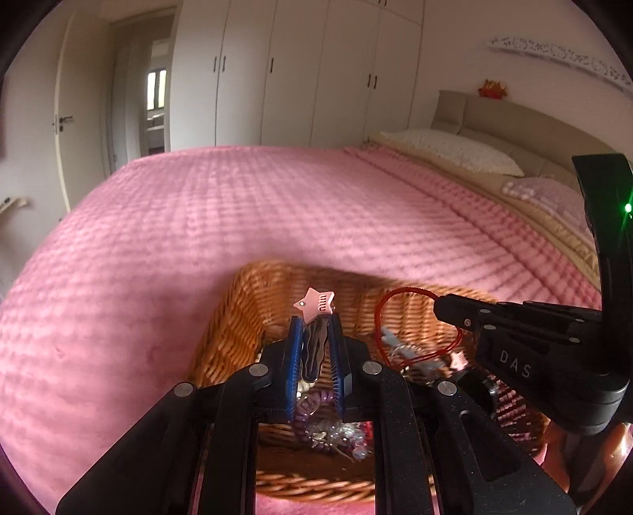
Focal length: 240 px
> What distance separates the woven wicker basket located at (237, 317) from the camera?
0.182 m
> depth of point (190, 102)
1.284 m
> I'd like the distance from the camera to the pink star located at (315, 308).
0.131 m
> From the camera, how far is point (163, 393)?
0.154 m
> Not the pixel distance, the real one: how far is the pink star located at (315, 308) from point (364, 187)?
0.609 m
